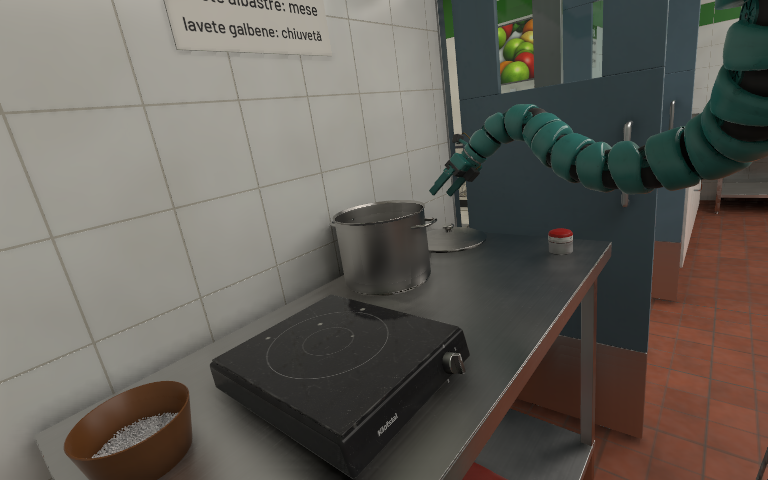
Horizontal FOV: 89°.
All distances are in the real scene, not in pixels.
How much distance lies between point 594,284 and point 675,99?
164.8 cm

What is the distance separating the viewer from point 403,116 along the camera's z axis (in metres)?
1.33

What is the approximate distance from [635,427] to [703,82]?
4223mm

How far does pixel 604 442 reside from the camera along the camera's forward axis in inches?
60.33

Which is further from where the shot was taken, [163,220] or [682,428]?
[682,428]

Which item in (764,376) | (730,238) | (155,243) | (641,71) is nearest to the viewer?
(155,243)

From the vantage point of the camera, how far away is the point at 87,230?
2.261 ft

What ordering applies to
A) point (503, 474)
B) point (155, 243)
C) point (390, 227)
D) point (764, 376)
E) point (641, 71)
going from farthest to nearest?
point (764, 376) > point (503, 474) > point (641, 71) > point (390, 227) > point (155, 243)

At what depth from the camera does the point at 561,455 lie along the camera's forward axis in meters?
1.27

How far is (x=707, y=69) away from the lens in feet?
13.22

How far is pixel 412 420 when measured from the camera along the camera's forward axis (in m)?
0.56

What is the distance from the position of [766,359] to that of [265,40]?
8.207ft

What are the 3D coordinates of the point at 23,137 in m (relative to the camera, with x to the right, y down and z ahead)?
(-0.567, -0.161, 0.616)

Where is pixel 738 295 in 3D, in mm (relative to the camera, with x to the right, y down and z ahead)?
(2182, 342, 2408)

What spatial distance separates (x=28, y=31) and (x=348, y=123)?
0.70 meters

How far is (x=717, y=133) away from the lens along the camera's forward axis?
0.56 meters

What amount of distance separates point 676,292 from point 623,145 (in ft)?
7.22

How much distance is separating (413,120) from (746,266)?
9.417 feet

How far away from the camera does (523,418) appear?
1446mm

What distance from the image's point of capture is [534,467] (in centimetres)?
124.5

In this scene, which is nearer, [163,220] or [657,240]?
[163,220]

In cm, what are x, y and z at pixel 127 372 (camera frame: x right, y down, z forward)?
(-49.5, 25.5, 75.4)
